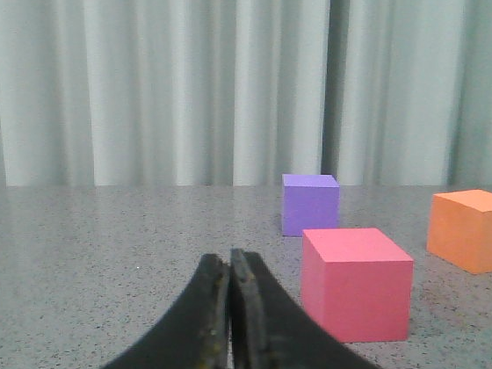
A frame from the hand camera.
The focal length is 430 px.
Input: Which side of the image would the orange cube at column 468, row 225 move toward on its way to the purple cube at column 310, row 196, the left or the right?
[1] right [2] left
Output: [2] left
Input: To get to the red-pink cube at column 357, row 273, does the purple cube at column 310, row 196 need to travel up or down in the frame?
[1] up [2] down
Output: [2] down
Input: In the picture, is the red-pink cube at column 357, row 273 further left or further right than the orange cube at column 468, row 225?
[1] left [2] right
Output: [1] left
